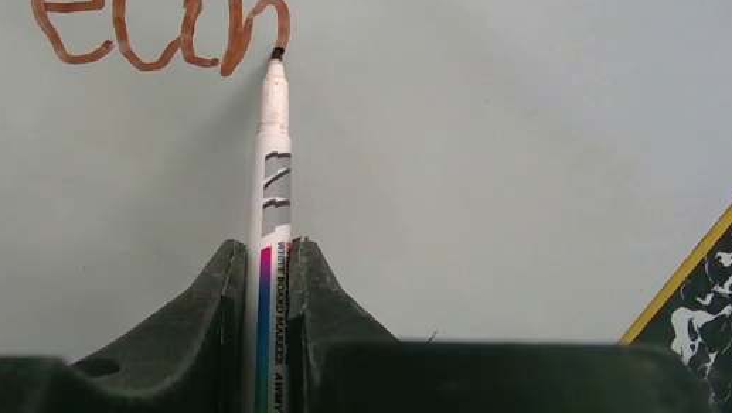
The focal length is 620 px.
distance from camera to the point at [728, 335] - 17 inches
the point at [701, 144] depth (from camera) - 9 inches
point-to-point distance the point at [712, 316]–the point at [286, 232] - 15 inches
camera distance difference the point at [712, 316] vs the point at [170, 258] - 8 inches
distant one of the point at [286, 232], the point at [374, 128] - The point at [374, 128]
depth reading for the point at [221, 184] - 8 inches
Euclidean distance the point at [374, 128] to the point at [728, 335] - 13 inches
